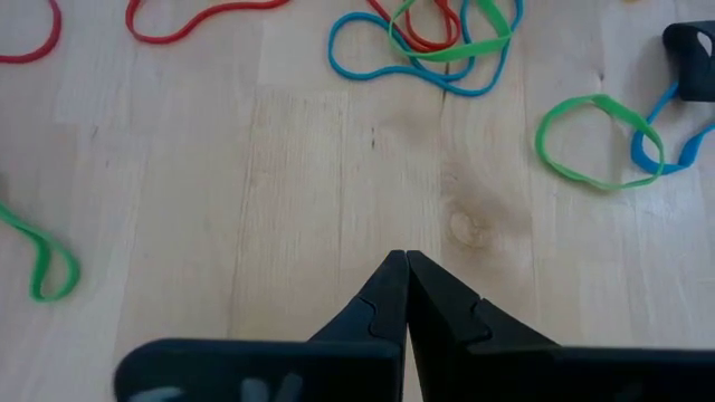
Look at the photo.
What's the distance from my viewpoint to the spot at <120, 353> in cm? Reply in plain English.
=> The spot at <120, 353> lies at roughly 15.2 cm from the camera.
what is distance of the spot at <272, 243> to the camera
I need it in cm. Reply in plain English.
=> The distance between the lens and the spot at <272, 243> is 16.6 cm.
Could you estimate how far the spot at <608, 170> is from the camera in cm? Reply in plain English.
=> The depth of the spot at <608, 170> is 18.6 cm.
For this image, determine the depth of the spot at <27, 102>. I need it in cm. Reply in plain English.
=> The depth of the spot at <27, 102> is 17.1 cm.
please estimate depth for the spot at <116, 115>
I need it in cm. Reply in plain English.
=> From the lens, the spot at <116, 115> is about 17.3 cm away.
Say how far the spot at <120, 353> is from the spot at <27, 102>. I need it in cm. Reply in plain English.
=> Going straight from the spot at <120, 353> to the spot at <27, 102> covers 12.7 cm.
